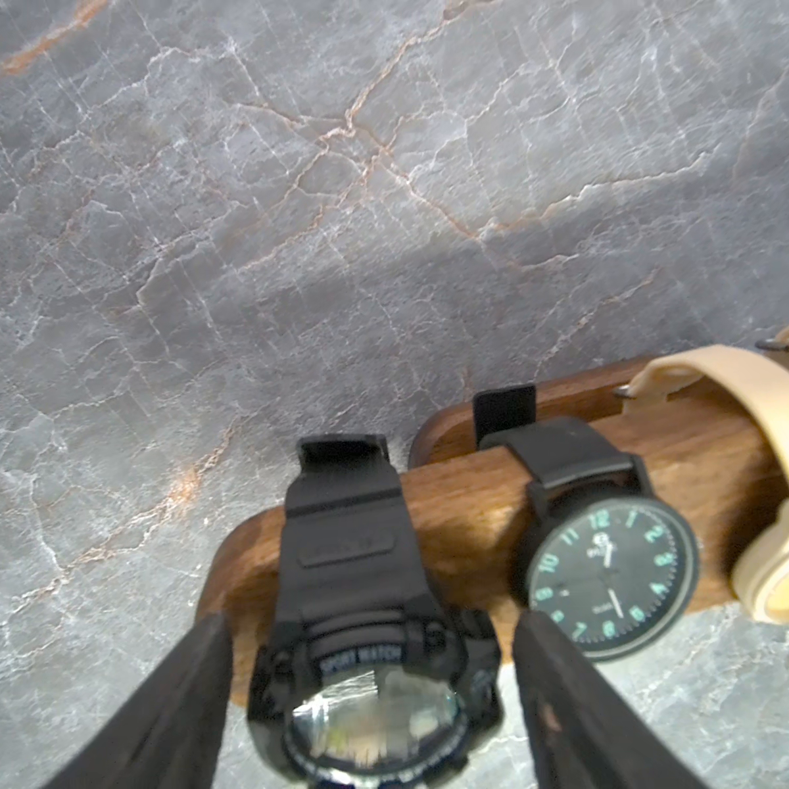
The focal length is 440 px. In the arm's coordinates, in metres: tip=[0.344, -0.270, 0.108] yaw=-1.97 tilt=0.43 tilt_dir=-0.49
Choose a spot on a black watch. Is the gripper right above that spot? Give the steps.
Black watch: at (375, 699)
Spot straight below the gripper: (365, 639)
Gap right in the image ≈ 0.001 m
Gap up in the image ≈ -0.003 m
Image right, in the arm's axes = (cos(yaw), sin(yaw)) = (cos(-1.97), sin(-1.97)) = (-0.389, -0.921)
Image up, in the arm's axes = (-sin(yaw), cos(yaw)) = (0.921, -0.389)
Move = gap right · image right + gap up · image up = 0.001 · (-0.389, -0.921) + (-0.003) · (0.921, -0.389) = (-0.003, 0.000) m
Goal = tip + move = (0.344, -0.270) + (-0.003, 0.000) = (0.341, -0.270) m
Distance to move = √((-0.003)² + 0.000²) = 0.003 m
Lined up (within 0.02 m)? 0.003 < 0.02, so yes
